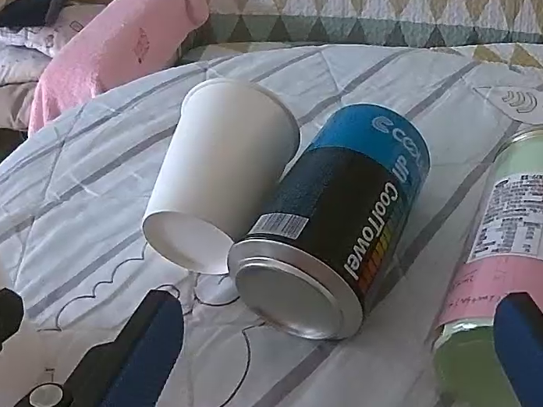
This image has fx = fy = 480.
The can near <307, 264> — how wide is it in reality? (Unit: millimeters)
57 mm
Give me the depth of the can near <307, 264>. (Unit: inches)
6.9 in
